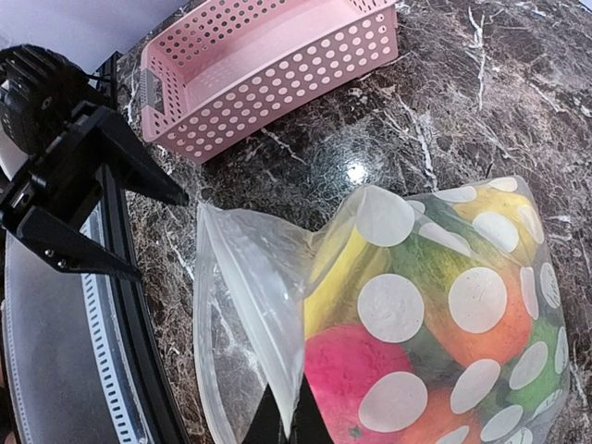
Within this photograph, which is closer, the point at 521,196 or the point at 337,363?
the point at 337,363

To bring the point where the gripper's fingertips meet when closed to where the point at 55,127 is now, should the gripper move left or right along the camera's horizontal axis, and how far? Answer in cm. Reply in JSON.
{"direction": "left", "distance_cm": 13.9}

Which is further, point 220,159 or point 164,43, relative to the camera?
point 164,43

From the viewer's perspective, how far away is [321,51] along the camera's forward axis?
0.876ft

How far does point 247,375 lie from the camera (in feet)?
0.889

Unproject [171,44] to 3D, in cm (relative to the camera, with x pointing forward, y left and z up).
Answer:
(38.8, 16.7, 25.7)

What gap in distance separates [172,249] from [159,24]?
1.762 feet

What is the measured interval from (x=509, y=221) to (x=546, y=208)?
10.1cm

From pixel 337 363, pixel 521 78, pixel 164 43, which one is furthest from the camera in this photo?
pixel 164 43

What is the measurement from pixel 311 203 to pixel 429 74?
19.0cm

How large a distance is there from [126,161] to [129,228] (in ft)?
0.810

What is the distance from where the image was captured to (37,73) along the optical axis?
9.7 cm

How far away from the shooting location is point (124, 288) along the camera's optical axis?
366 millimetres

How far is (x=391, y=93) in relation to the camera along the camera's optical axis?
29.9cm

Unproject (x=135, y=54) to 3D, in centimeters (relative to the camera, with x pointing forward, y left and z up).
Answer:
(56.0, 32.6, 36.1)

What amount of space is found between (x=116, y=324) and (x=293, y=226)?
268mm

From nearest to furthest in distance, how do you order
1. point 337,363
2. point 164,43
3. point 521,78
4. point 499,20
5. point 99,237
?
point 337,363, point 521,78, point 499,20, point 164,43, point 99,237

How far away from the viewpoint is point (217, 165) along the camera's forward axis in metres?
0.359

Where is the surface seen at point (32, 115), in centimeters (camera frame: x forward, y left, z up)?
(10.9, 11.9, 5.0)

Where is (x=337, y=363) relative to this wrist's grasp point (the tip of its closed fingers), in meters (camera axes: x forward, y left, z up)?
(0.045, -0.023, -0.015)

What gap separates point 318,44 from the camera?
0.258 metres

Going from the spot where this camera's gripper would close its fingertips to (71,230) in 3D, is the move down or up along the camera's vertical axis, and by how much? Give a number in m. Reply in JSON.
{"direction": "up", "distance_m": 0.047}

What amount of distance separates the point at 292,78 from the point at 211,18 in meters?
0.203

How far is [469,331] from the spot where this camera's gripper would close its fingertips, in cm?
10.7

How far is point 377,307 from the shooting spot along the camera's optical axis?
0.150 meters

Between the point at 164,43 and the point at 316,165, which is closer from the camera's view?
the point at 316,165

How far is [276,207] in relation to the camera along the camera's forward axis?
313mm
